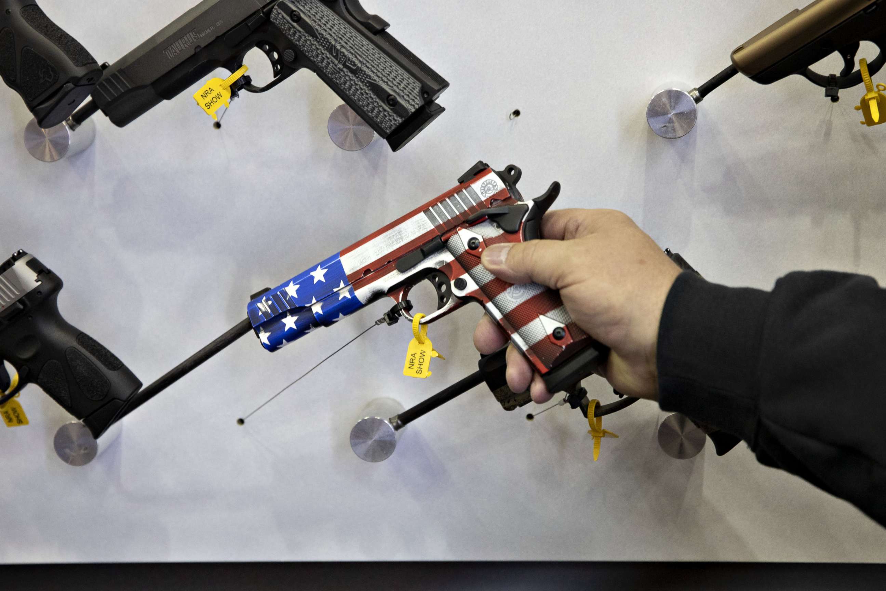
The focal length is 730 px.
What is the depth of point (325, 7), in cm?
44.1
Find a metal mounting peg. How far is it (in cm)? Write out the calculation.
Location: (58, 139)
Edges: (25, 144), (95, 134)
Size in pixels = √((95 - 25)² + (144 - 134)²) = 71 px
Physical size ≈ 5.2 cm
Distance = focal length × physical size / size in pixels = 730 × 5.2 / 71 = 53.5 cm
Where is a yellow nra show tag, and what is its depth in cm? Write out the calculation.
Location: (419, 351)
Edges: (418, 377), (421, 314)
Size in pixels = √((421 - 418)² + (377 - 314)²) = 63 px
Physical size ≈ 4.0 cm
Distance = focal length × physical size / size in pixels = 730 × 4.0 / 63 = 46.3 cm
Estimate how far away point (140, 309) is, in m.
0.56
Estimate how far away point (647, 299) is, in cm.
37.2
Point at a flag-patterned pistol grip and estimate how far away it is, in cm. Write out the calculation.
Location: (526, 302)
Edges: (475, 224), (578, 380)
Size in pixels = √((578 - 475)² + (380 - 224)²) = 187 px
Physical size ≈ 10.5 cm
Distance = focal length × physical size / size in pixels = 730 × 10.5 / 187 = 41.0 cm
